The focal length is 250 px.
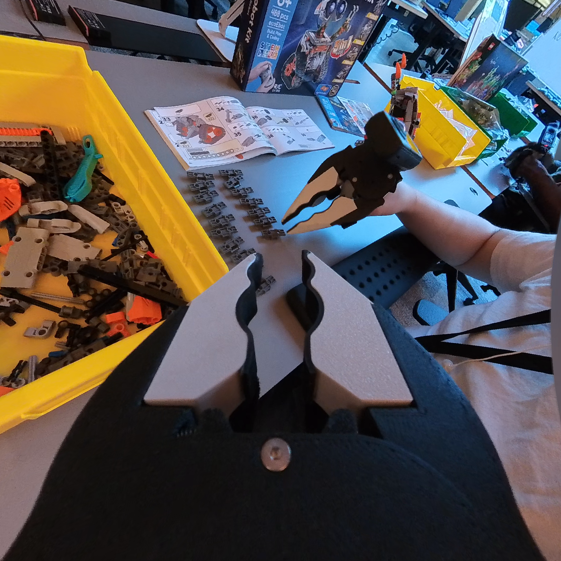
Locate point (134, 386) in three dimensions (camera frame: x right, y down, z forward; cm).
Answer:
(-3.9, 2.8, 6.8)

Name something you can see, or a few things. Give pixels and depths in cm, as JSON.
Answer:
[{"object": "yellow bin", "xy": [165, 185], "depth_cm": 22.3}, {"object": "kit box", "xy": [308, 31], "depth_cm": 49.7}, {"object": "open instruction booklet", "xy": [236, 129], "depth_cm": 42.9}]

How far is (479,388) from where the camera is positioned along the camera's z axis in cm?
26.3

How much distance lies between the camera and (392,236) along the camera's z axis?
468 millimetres

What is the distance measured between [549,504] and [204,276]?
31.4 centimetres

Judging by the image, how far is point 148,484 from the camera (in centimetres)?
4.7

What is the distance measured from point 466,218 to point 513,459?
0.352 m

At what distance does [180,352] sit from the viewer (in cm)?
7.7

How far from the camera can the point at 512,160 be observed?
41.21 inches

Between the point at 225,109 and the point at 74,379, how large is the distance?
45.0 centimetres

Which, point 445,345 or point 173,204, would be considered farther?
point 445,345

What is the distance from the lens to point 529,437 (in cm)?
21.4

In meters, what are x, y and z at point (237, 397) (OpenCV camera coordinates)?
(-0.012, 0.034, 0.073)

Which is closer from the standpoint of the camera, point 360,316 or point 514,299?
point 360,316

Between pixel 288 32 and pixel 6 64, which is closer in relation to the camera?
pixel 6 64

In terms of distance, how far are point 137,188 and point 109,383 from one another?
0.819ft

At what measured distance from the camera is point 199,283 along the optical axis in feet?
0.785

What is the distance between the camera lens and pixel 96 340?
22.4cm
